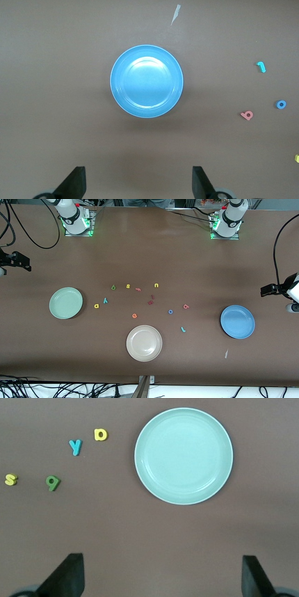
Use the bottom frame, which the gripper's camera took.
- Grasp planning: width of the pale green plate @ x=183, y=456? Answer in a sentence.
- The real-world width of the pale green plate @ x=183, y=456 is close to 200mm.
